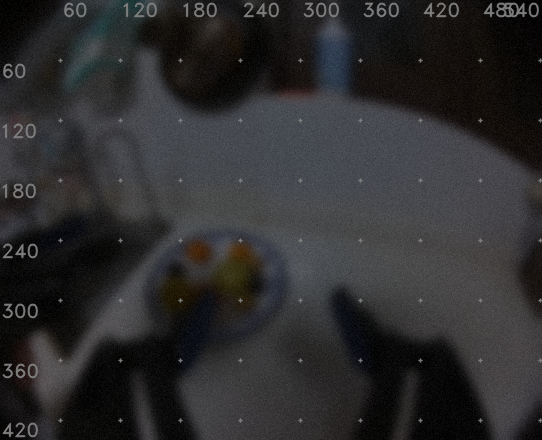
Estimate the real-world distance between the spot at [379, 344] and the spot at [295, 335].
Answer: around 18.9 cm
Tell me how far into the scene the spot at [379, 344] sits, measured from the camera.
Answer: around 6.8 cm
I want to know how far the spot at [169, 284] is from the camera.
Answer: around 24.5 cm
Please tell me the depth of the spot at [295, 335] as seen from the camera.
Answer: around 23.7 cm
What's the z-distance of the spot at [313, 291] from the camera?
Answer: around 29.2 cm
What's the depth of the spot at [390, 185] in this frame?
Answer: around 32.1 cm
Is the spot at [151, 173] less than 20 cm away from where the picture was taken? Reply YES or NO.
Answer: NO
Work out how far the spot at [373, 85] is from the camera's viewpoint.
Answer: around 27.8 cm
